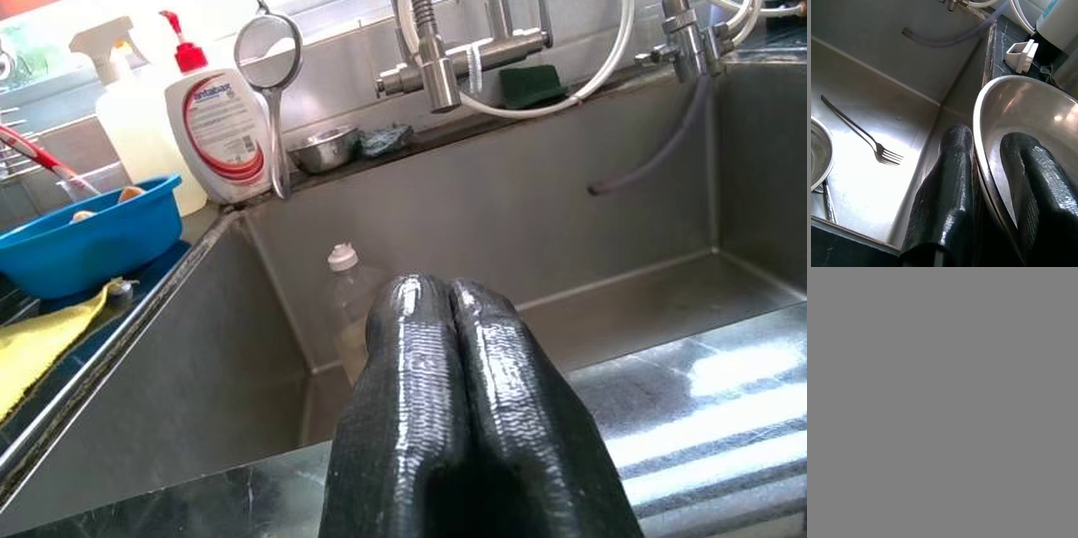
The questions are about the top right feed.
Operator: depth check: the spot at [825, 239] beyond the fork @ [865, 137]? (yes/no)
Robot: No.
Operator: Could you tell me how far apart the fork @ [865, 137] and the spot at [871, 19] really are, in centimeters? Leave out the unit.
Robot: 24.4
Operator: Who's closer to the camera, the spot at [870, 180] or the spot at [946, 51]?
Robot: spot at [870, 180]
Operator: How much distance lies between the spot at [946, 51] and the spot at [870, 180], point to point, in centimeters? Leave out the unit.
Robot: 29.2
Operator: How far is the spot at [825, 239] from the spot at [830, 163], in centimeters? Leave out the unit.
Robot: 25.9
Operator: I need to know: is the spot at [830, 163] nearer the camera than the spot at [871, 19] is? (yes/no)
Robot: Yes.
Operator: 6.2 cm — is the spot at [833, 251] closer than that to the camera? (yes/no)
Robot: No.
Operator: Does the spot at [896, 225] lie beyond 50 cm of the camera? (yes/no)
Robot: No.
